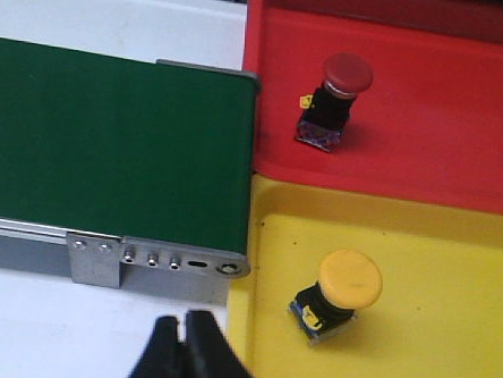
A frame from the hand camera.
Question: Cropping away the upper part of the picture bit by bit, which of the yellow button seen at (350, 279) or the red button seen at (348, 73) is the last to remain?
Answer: The yellow button

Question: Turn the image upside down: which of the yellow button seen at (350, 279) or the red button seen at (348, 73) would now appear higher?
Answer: The yellow button

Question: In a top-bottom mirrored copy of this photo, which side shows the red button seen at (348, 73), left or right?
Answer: Right

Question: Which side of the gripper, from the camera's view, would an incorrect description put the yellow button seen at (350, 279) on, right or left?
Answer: Left

